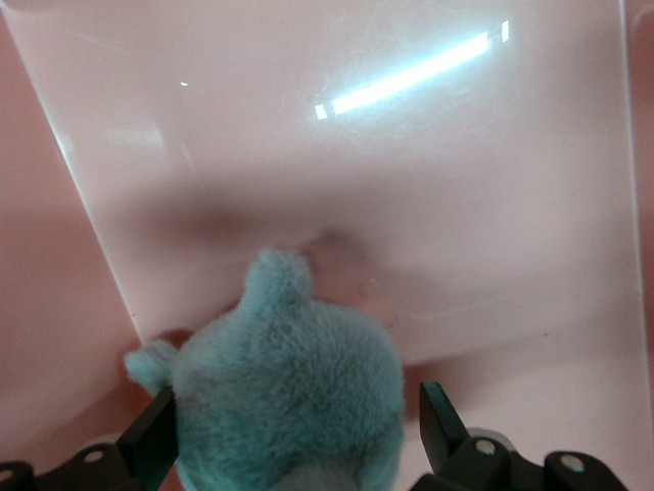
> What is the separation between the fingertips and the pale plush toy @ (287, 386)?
1.6 inches
